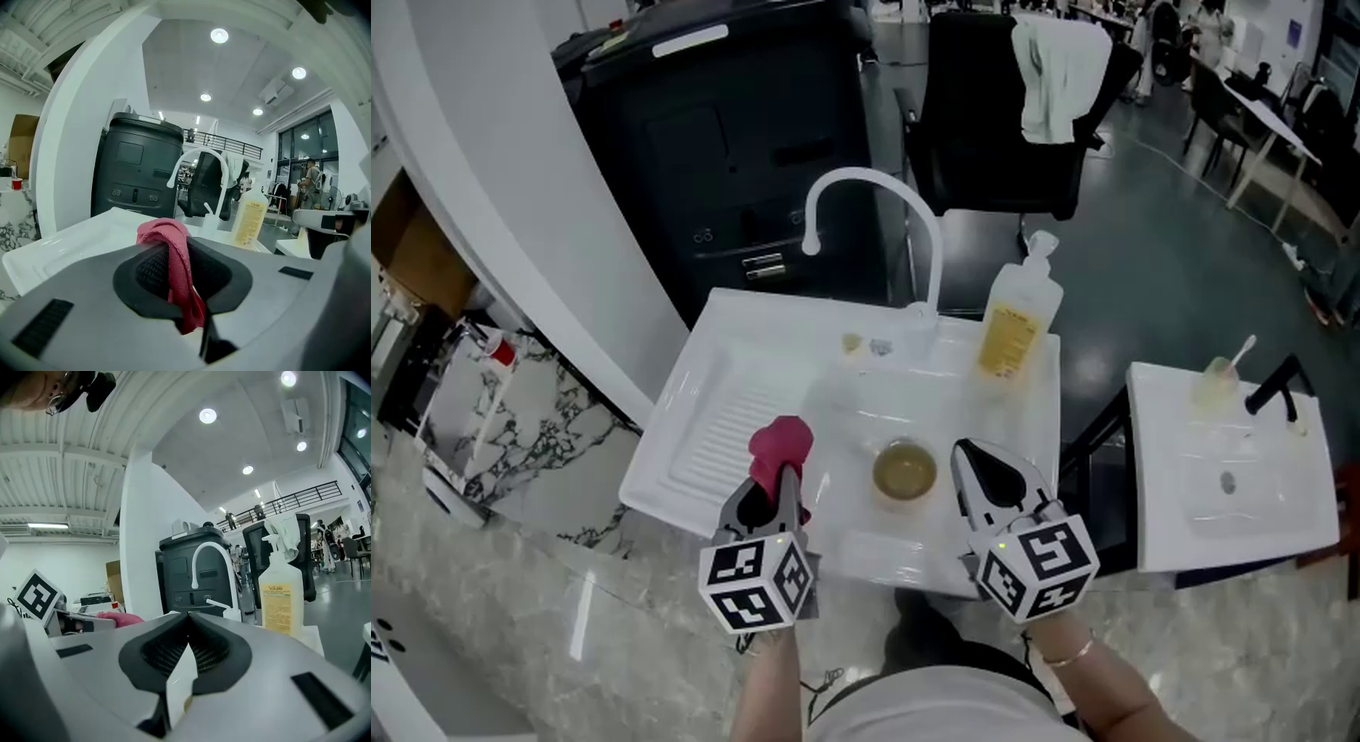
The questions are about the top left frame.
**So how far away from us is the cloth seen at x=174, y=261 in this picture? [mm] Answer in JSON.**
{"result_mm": 88}

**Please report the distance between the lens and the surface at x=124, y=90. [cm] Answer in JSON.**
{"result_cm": 149.2}

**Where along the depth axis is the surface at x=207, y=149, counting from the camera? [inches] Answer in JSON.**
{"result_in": 16.0}

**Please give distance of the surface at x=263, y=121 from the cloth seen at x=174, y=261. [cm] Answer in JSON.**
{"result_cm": 757.0}

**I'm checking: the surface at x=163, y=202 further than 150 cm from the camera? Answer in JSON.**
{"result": false}

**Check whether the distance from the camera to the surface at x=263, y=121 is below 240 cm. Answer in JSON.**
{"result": false}

